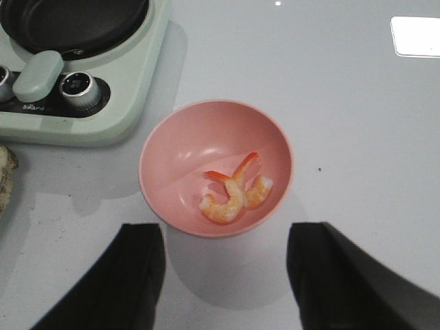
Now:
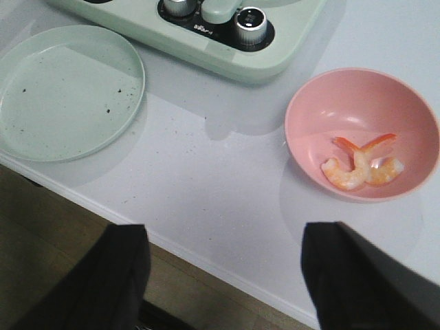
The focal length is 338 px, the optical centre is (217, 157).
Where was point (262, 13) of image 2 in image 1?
[87, 75]
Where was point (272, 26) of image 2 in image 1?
[106, 84]
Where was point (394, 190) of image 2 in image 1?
[266, 210]
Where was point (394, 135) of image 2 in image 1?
[256, 153]
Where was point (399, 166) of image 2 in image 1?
[267, 182]
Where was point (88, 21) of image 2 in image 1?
out of view
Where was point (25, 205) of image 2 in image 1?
out of view
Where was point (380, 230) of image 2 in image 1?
[274, 250]
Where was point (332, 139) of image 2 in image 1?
[203, 175]
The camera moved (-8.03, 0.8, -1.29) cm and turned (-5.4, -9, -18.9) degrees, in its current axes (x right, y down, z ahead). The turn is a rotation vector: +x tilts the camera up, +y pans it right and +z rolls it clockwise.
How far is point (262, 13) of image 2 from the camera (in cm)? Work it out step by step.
In image 1: (87, 75)
Lens distortion: small
Without the rotation = (87, 75) rotated by (5.4, 9, 18.9) degrees = (179, 16)
Disparity in x = 179 - 262 = -83 px
Pixels from centre = 179 - 217 = -38 px
Depth = (focal length * move right - pixels from centre * move ahead) / disparity = (338 * (-8.03) - (-38) * (-1.29)) / (-83) = (-2714.14 - 49.02) / (-83) = -2763.16 / (-83) = 33.3 cm
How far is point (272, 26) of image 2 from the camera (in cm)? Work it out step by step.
In image 1: (106, 84)
Lens distortion: small
Without the rotation = (106, 84) rotated by (5.4, 9, 18.9) degrees = (193, 30)
Disparity in x = 193 - 272 = -79 px
Pixels from centre = 193 - 217 = -24 px
Depth = (focal length * move right - pixels from centre * move ahead) / disparity = (338 * (-8.03) - (-24) * (-1.29)) / (-79) = (-2714.14 - 30.96) / (-79) = -2745.1 / (-79) = 34.7 cm
